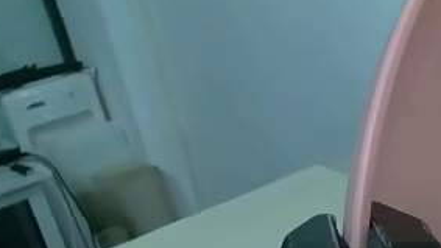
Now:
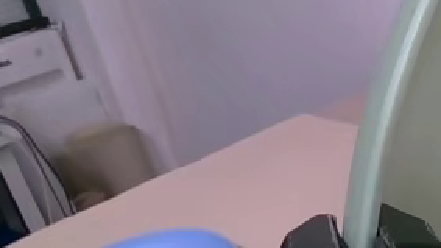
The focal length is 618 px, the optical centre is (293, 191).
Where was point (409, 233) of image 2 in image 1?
on the gripper
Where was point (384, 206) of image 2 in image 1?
on the gripper
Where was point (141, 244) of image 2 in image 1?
out of view
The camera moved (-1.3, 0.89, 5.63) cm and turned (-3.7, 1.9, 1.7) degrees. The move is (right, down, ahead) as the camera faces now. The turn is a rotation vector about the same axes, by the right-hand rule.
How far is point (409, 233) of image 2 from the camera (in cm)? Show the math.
Same point in image 1: it moves with the camera, so can't triangulate
Depth ≈ 7.9 cm
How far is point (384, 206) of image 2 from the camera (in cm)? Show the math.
Same point in image 1: it moves with the camera, so can't triangulate
Depth ≈ 8.6 cm
